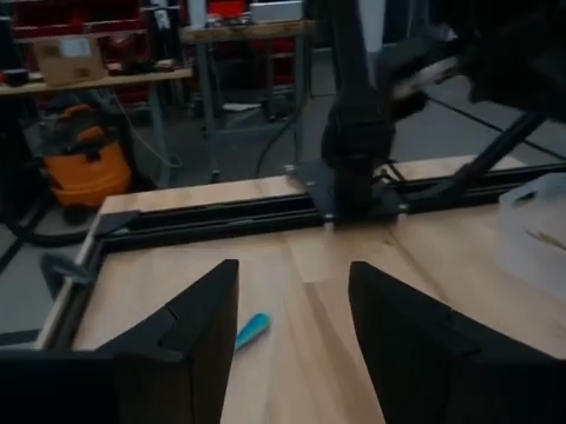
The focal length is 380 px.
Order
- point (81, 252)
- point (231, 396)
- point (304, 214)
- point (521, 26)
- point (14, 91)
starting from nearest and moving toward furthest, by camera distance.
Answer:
point (521, 26) < point (231, 396) < point (81, 252) < point (304, 214) < point (14, 91)

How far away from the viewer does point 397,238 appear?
52.1 cm

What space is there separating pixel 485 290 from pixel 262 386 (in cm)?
26.8

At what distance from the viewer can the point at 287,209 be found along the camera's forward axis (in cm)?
58.8

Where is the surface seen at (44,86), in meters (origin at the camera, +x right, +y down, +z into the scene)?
(-1.395, -0.734, 2.156)

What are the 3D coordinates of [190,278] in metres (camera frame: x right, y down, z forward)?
(-0.113, 0.081, 0.459)

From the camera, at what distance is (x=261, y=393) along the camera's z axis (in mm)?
322

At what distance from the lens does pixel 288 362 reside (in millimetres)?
350

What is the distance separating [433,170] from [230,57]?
309.3 centimetres

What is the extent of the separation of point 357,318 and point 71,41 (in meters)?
2.54

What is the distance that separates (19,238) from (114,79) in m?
1.10

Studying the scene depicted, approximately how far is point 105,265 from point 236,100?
8.948ft

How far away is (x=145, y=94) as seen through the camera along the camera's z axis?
298.9cm

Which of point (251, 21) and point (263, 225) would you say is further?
point (251, 21)

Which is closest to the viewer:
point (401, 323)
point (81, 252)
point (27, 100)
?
point (401, 323)

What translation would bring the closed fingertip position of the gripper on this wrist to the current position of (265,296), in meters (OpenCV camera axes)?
(-0.025, 0.075, 0.320)

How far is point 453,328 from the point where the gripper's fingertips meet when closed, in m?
0.05

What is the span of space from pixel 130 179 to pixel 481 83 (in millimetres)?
2542

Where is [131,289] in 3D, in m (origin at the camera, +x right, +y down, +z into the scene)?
(-0.181, 0.092, 0.446)

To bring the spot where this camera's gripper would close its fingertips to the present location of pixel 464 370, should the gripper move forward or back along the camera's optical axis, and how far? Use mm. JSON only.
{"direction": "back", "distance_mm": 51}

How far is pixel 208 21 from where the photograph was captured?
227.5cm

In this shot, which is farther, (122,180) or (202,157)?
(202,157)

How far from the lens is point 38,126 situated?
2641mm

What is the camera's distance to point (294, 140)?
297.0cm

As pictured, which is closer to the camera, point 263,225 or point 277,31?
point 263,225

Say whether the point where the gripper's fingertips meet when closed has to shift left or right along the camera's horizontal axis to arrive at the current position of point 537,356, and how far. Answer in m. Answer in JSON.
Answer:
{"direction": "right", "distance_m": 0.034}

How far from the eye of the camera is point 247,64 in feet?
11.33
